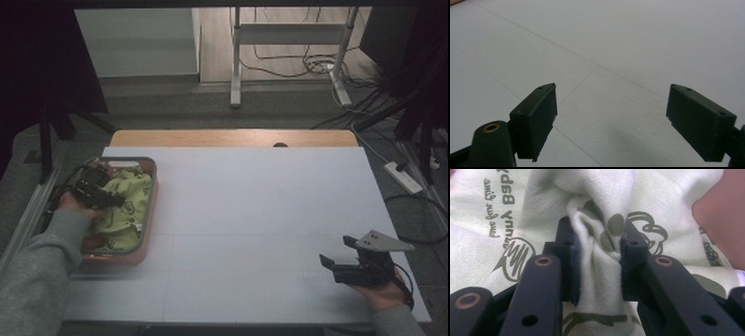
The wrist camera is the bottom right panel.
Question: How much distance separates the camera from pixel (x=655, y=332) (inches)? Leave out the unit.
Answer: 2.9

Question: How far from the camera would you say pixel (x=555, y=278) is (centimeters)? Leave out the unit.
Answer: 6.9

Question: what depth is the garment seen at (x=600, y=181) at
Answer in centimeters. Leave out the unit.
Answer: 9.1

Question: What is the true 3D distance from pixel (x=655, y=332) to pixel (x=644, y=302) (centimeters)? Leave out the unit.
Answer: 1.5

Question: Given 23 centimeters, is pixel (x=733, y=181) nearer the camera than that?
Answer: yes

